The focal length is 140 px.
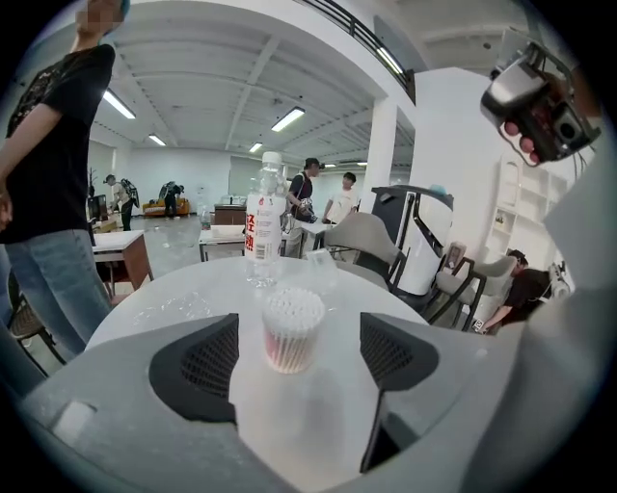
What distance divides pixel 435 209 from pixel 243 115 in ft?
12.82

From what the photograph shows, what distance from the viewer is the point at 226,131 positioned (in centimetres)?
325.3

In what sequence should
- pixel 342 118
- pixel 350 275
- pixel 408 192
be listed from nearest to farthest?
1. pixel 350 275
2. pixel 408 192
3. pixel 342 118

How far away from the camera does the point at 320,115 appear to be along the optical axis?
2400 millimetres

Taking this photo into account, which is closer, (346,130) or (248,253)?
(248,253)

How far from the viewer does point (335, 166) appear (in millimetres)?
4955

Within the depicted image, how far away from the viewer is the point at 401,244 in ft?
3.40

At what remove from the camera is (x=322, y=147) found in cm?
420.5

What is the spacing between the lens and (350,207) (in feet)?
8.03

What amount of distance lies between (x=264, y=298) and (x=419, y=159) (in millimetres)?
2916

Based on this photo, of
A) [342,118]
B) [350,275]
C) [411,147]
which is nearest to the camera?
[350,275]

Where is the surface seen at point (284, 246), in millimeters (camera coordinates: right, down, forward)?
(-176, 28, 1246)

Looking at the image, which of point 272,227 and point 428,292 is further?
point 428,292

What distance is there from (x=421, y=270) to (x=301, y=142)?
4249mm

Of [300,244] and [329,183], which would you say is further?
[329,183]

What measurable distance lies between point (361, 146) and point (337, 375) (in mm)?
4884

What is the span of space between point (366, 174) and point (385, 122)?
0.74 m

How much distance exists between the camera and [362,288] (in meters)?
0.30

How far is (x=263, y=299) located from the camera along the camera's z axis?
222 mm

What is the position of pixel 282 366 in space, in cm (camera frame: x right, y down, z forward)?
(-2.1, 11.5, 11.2)

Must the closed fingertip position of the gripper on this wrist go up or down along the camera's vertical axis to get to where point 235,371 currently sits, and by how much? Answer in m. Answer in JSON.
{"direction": "down", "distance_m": 0.072}

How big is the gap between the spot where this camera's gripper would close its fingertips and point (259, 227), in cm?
15.1

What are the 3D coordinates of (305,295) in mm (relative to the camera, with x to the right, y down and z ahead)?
(0, 47, 128)

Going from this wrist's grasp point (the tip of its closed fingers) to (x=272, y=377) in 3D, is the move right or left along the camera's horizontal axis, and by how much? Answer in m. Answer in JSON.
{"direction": "left", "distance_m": 0.040}

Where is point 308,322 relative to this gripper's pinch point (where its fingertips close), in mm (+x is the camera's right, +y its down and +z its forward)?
(-5, 6, -8)

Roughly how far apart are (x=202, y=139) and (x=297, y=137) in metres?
3.12

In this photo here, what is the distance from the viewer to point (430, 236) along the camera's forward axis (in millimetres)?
881
